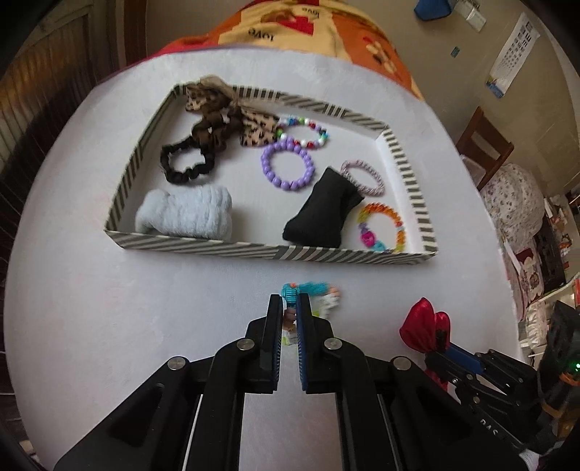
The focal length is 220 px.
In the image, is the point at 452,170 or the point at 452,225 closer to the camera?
the point at 452,225

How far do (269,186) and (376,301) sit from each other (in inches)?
6.45

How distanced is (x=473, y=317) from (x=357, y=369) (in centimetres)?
32.8

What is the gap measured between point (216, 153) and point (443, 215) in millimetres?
356

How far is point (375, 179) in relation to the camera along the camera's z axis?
0.28 metres

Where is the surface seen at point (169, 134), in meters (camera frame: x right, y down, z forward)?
(-0.148, -0.133, 0.222)

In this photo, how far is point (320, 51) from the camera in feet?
0.99

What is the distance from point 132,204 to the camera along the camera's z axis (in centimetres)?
17.2

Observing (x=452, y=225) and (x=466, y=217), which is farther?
(x=466, y=217)

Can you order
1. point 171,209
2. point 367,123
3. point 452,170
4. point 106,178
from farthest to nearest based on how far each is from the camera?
point 452,170, point 367,123, point 106,178, point 171,209

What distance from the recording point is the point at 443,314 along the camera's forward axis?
0.17 metres

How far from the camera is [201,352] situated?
0.15 metres

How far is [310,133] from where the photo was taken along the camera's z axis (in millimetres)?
285

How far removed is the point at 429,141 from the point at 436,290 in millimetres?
344

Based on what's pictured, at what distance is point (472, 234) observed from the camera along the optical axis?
323 mm

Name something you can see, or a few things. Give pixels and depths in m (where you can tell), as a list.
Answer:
- striped box (203,248): 0.167 m
- leopard scrunchie (218,116): 0.210 m
- black scrunchie (183,163): 0.213 m
- purple bead bracelet (288,165)
- black pouch (319,210): 0.192 m
- orange bead bracelet (382,226)

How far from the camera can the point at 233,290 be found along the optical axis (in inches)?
7.06

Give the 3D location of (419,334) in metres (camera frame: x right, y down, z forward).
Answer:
(0.115, 0.082, 0.161)
